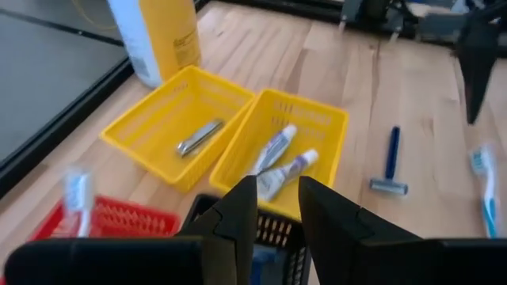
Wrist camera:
sideways offset of the yellow bin seen at (326, 126) from fingertips: right: 8.0 cm
the blue razor seen at (391, 161) left-right relation to gripper: right
remaining end effector advance to the black bin seen at (272, 237): 10.9 cm
fingertips to the blue razor seen at (391, 161) along approach axis: 20.4 cm
gripper advance to level with the yellow bin seen at (326, 126): 21.9 cm
